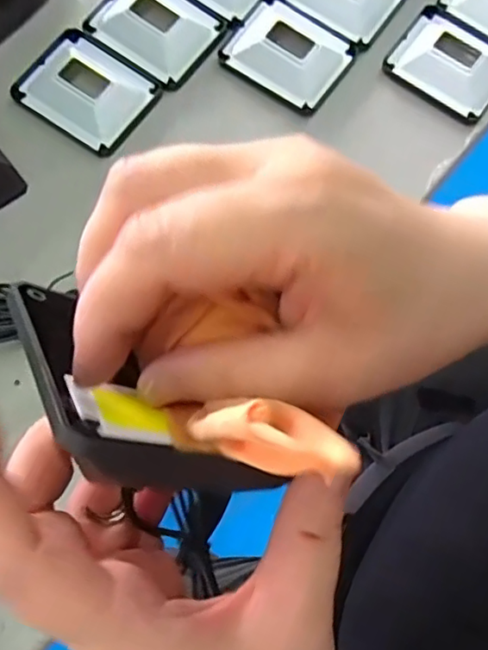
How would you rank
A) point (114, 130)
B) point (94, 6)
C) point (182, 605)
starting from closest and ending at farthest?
point (182, 605) < point (114, 130) < point (94, 6)

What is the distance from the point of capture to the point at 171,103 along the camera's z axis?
43.1 cm

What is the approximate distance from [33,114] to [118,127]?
0.189 feet

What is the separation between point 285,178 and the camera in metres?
0.136

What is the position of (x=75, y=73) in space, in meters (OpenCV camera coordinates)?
(-0.107, -0.158, 0.420)

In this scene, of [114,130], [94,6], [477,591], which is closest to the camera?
[477,591]

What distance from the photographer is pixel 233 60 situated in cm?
43.7

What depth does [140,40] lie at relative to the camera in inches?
17.22

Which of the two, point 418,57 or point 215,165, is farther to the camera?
point 418,57

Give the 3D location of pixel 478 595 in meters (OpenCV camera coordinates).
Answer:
(0.093, 0.107, 0.204)

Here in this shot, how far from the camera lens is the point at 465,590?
21.1cm

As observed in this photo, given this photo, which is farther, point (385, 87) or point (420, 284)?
point (385, 87)

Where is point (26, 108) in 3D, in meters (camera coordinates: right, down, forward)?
(-0.142, -0.138, 0.426)

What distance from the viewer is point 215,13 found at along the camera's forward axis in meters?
0.454

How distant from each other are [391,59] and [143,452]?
392mm

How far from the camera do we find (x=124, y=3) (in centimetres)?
44.1

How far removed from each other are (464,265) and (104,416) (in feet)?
0.355

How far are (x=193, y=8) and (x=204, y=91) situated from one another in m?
0.064

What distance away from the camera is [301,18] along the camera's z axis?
1.469ft

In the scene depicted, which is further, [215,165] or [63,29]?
[63,29]

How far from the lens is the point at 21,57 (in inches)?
17.18

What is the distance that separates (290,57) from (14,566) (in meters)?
0.389

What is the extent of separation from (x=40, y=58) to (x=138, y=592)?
403 mm
